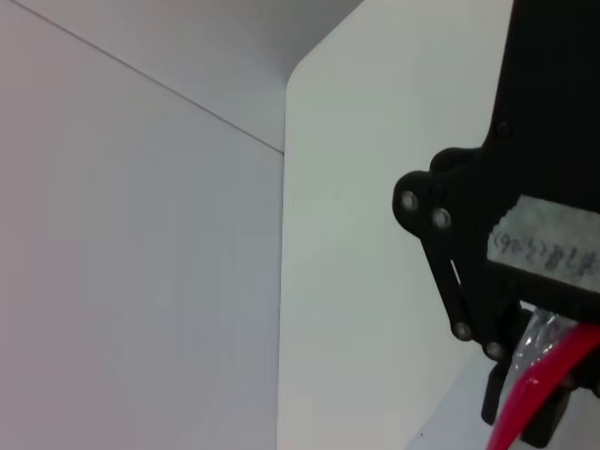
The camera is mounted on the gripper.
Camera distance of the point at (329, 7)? 681 mm or so.
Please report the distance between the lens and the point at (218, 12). The point at (218, 12) sits about 574 mm away.
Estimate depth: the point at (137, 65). 502 mm, roughly.
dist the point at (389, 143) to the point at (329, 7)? About 290 mm.
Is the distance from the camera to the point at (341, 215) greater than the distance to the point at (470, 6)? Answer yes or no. Yes.
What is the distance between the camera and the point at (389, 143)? It's roughly 445 mm from the lens.
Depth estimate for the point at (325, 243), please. 487 mm from the camera.
